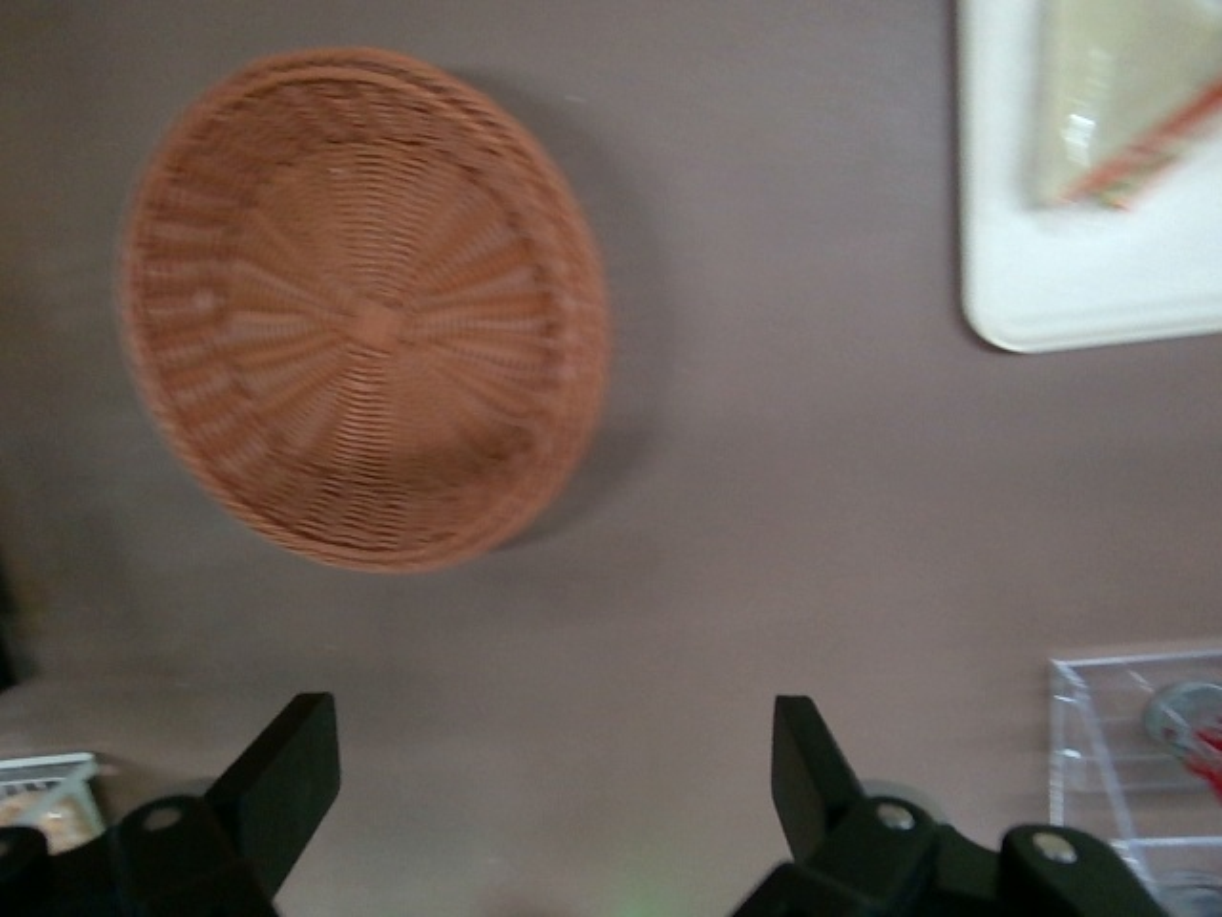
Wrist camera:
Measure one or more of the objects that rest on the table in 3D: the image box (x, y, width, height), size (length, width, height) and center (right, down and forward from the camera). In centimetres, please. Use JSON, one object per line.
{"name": "brown wicker basket", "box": [122, 50, 487, 521], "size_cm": [28.5, 28.2, 5.9], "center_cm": [-14.3, -7.9, 44.8]}

